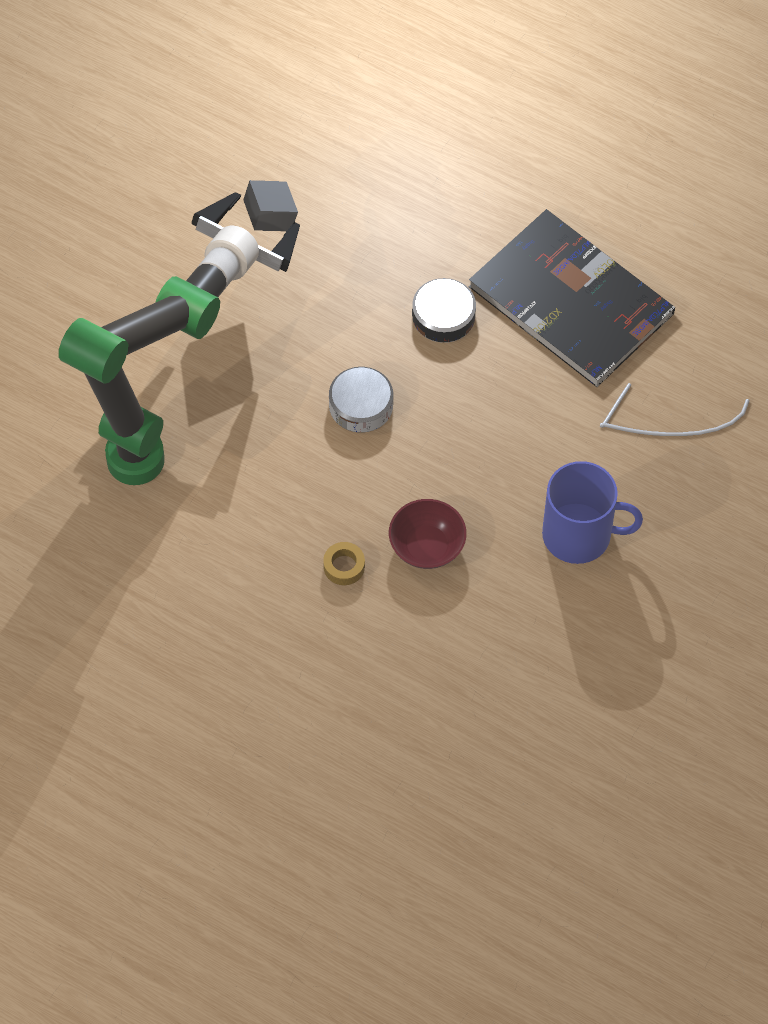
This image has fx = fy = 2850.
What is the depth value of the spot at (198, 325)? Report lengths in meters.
3.52
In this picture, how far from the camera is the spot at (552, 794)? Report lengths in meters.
3.51
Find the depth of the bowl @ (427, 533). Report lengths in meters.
3.68
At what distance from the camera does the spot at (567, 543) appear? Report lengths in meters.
3.62
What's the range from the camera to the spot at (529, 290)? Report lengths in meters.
3.84
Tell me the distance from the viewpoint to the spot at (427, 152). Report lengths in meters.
3.97
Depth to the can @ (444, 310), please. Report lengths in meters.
3.80
